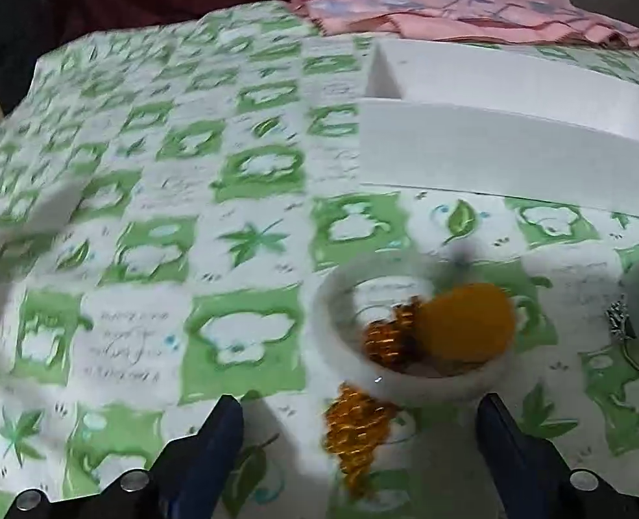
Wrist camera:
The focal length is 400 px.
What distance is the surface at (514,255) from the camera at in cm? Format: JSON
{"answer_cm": 15.4}
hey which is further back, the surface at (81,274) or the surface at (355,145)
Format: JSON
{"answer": "surface at (355,145)"}
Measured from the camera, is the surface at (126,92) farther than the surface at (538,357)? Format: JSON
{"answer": true}
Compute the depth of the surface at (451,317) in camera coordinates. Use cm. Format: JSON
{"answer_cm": 11.0}
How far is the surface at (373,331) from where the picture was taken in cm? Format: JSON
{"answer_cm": 13.2}
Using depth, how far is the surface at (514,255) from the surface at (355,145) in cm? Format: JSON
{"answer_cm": 10.5}
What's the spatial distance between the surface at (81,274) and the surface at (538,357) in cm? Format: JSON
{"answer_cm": 19.7}
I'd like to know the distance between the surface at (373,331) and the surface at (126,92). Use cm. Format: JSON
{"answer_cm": 33.0}
